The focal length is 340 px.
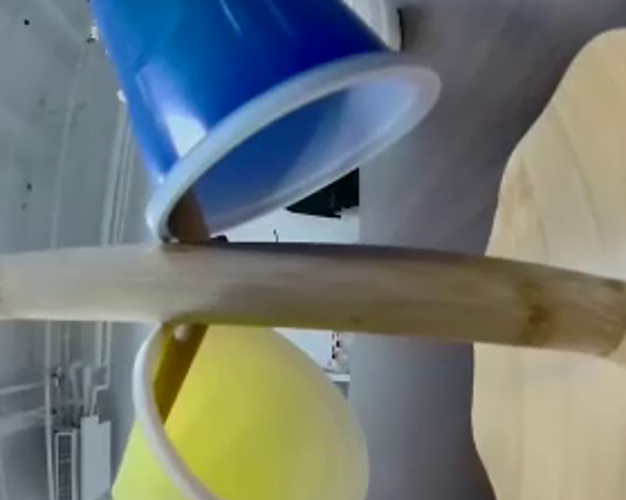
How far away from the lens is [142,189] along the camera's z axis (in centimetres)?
327.8

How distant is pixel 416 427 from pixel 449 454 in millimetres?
83

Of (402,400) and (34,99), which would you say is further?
(34,99)

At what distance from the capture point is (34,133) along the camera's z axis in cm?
281.0

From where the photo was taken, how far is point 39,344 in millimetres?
2507

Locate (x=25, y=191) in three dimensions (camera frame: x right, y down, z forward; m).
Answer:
(-2.687, -0.775, 2.666)

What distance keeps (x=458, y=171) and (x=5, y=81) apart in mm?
3917

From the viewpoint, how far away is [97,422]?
2.41 m

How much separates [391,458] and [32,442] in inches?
137.51

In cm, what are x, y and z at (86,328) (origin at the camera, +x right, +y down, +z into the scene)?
(-227.1, 68.5, 286.7)

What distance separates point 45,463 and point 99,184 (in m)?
3.30

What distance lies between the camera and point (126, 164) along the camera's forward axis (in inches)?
144.42

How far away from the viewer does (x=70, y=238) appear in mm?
3223

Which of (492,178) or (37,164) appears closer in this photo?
(492,178)

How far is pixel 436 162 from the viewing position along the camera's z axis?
13.59 inches

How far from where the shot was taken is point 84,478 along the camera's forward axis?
207.5 cm

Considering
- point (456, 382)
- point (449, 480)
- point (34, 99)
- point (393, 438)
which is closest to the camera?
point (449, 480)

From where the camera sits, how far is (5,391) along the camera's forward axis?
1.90 metres

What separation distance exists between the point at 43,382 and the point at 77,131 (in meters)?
2.87

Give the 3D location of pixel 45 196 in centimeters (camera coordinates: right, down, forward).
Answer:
(-266.5, -74.8, 293.4)

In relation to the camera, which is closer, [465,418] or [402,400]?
[465,418]

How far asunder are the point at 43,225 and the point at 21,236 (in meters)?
0.34

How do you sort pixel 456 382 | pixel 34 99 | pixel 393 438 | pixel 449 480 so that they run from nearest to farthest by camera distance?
pixel 449 480 < pixel 456 382 < pixel 393 438 < pixel 34 99
